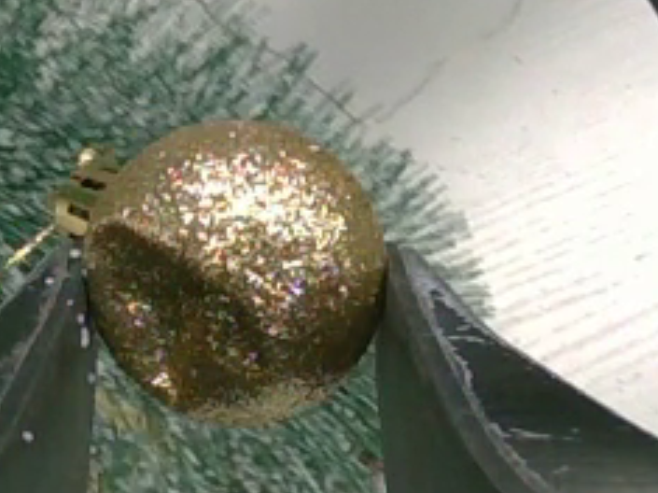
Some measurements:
the gold glitter bauble located at column 233, row 242 z distance from camera (millimetres): 128
the gold glitter bauble located at column 233, row 242 width estimate (millimetres): 35
